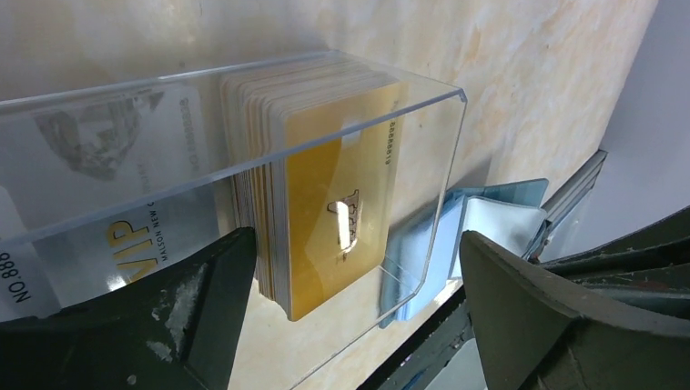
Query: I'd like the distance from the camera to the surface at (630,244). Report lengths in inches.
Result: approximately 7.3 inches
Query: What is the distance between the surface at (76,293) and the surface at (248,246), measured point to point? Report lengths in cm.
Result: approximately 5.4 centimetres
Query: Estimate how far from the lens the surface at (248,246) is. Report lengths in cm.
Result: approximately 14.0 centimetres
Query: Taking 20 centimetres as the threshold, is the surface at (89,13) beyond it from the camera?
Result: no
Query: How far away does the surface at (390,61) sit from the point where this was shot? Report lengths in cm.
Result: approximately 18.9 centimetres
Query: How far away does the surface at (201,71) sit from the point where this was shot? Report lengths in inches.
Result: approximately 5.1 inches
